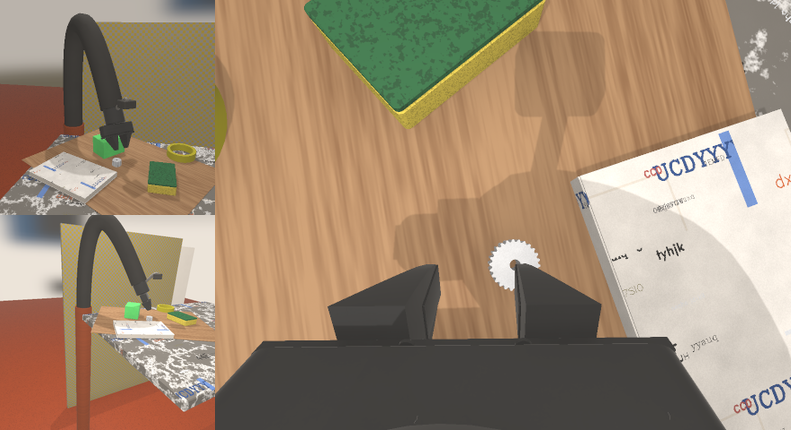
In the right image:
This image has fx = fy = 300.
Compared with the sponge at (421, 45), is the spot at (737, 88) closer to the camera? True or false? false
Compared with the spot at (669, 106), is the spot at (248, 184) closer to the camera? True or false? true
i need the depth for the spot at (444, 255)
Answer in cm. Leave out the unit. 18
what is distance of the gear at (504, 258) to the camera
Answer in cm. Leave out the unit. 17
